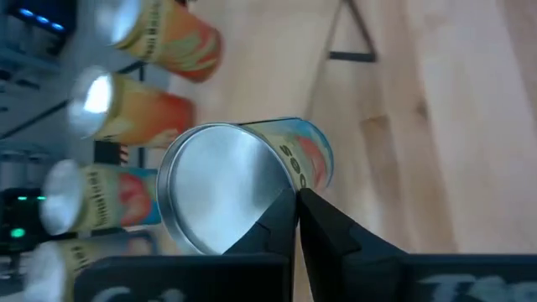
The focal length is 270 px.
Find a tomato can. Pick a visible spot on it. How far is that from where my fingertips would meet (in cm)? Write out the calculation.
Where the fingertips would meet: at (296, 201), depth ≈ 11.0 cm
Tomato can: at (99, 195), depth ≈ 24.6 cm
Forward = object depth − fingertip depth = 24.6 − 11.0 = 13.6 cm
Right of the fingertips ≈ -16.7 cm
Down from the fingertips ≈ 1.9 cm
Total distance = √(forward² + right² + down²) = √(13.6² + (-16.7)² + 1.9²) = 21.6 cm
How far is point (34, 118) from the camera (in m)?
3.12
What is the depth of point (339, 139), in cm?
37.7
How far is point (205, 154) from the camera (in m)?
0.13
